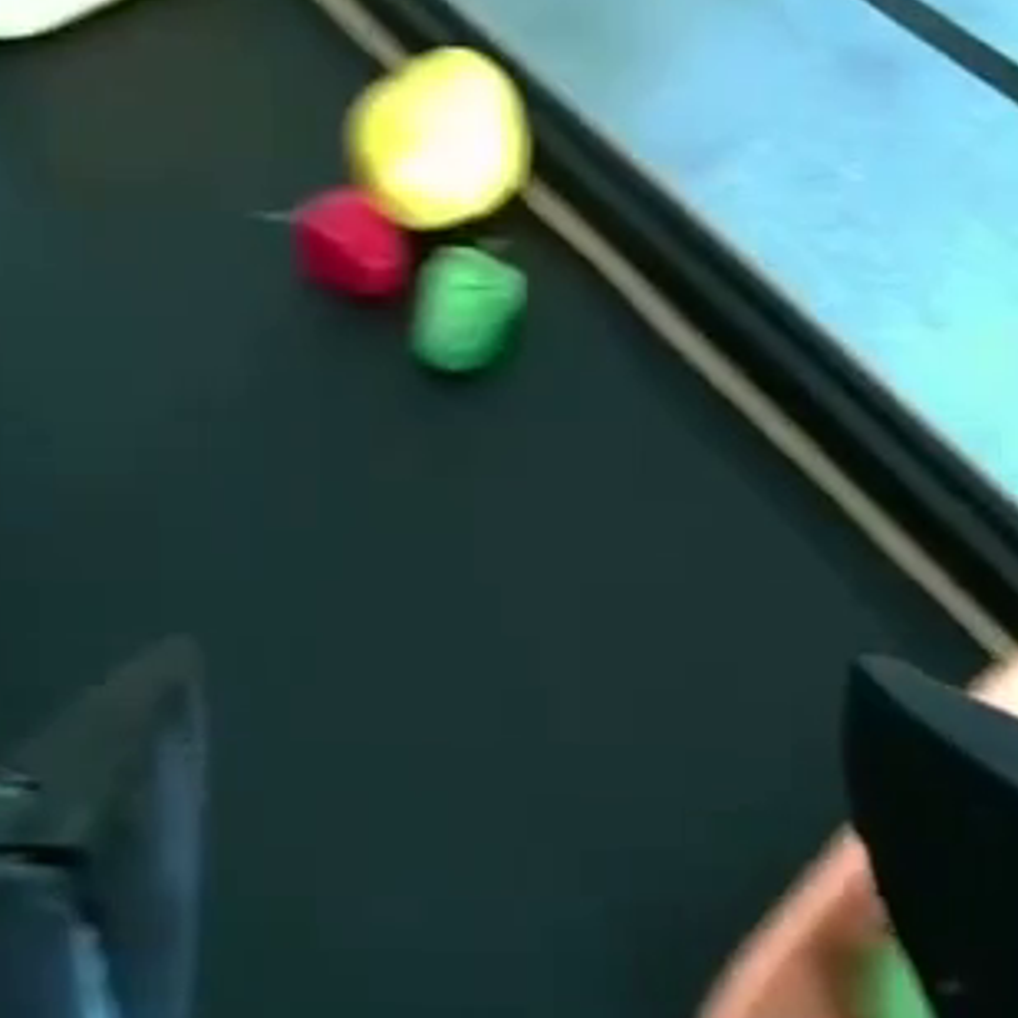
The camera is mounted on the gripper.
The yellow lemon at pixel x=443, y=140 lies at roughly 35.1 cm from the camera.
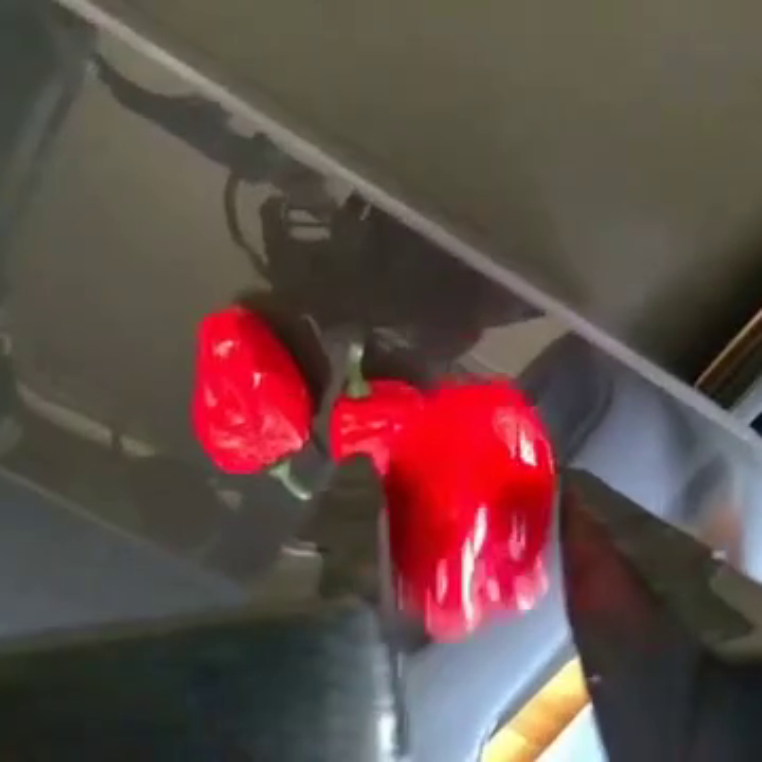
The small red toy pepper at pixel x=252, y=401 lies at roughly 19.4 cm from the camera.
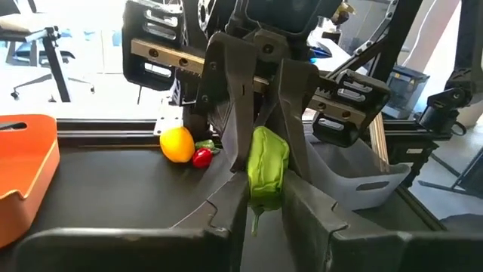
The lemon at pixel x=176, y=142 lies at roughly 41.7 cm from the camera.
